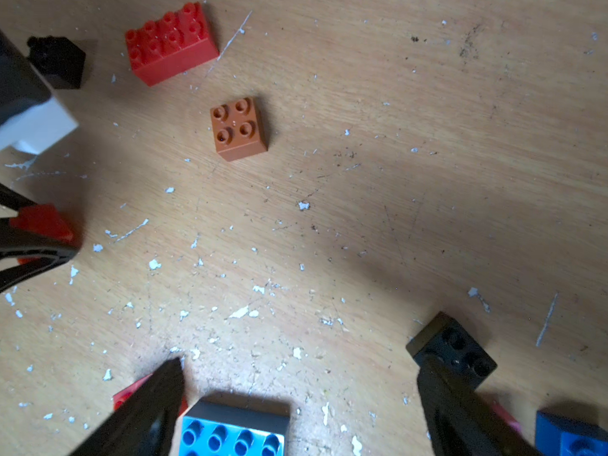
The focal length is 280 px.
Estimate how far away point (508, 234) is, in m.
0.18
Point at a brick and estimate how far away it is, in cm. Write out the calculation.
Pixel: (169, 45)
Edges: (130, 61), (209, 27)
Size in the image = √((209 − 130)² + (61 − 27)²) = 86 px
Physical size ≈ 6.3 cm
Depth = focal length × physical size ÷ size in the image = 280 × 6.3 ÷ 86 = 20.5 cm
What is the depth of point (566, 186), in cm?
17.4
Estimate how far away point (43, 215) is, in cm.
19.5
